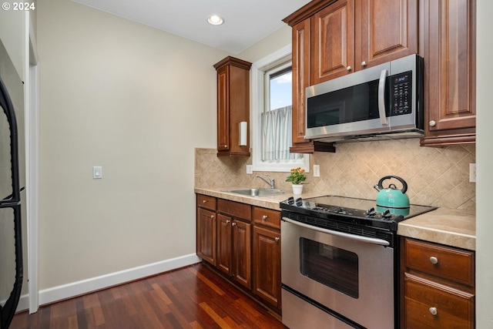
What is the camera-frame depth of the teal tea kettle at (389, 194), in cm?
166.7
